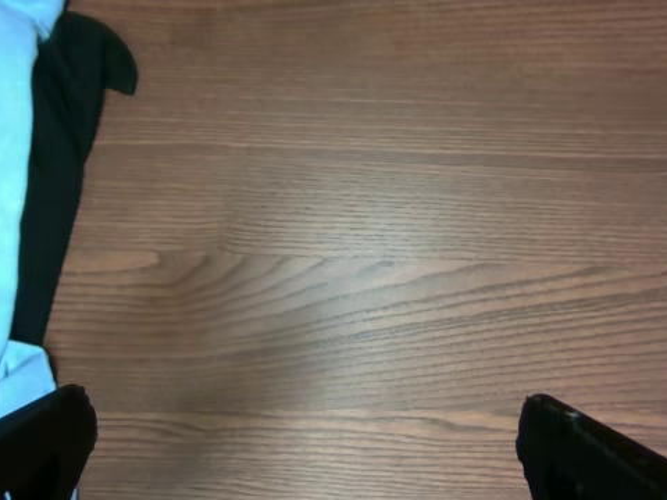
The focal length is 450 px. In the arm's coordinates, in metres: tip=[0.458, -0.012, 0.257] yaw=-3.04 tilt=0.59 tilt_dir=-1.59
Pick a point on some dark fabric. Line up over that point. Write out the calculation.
Dark fabric: pixel (85, 64)
Where the gripper would land: (277, 335)
Offset right in the image ≈ -0.153 m
Offset up in the image ≈ 0.207 m
Image right, in the arm's axes = (cos(yaw), sin(yaw)) = (cos(-3.04), sin(-3.04)) = (-0.995, -0.101)
Image up, in the arm's axes = (-sin(yaw), cos(yaw)) = (0.101, -0.995)
Move = offset right · image right + offset up · image up = -0.153 · (-0.995, -0.101) + 0.207 · (0.101, -0.995) = (0.173, -0.191) m
Goal = tip + move = (0.458, -0.012) + (0.173, -0.191) = (0.631, -0.203) m
Length of the move = √(0.173² + (-0.191)²) = 0.258 m
Lined up before the move (within 0.02 m)? 0.258 ≥ 0.02, so no
